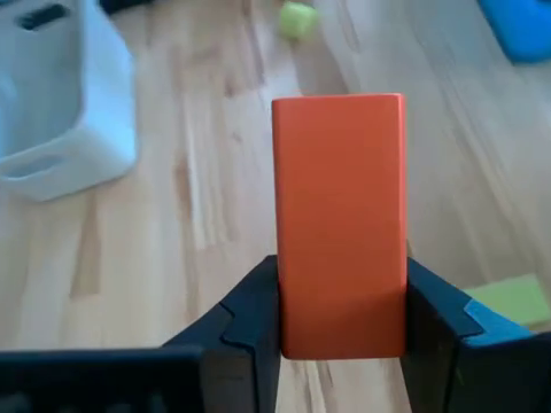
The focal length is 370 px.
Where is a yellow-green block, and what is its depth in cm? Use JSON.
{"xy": [513, 297], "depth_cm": 24.7}
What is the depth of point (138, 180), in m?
0.367
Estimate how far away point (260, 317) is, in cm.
7.1
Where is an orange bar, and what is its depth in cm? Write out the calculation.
Pixel: (338, 132)
Opposite edges: (338, 97), (347, 358)
Span in the image = √((347 - 338)² + (358 - 97)²) = 261 px
Real span ≈ 6.1 cm
Depth = focal length × real span / span in the image = 370 × 6.1 / 261 = 8.6 cm
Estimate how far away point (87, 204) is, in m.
0.370
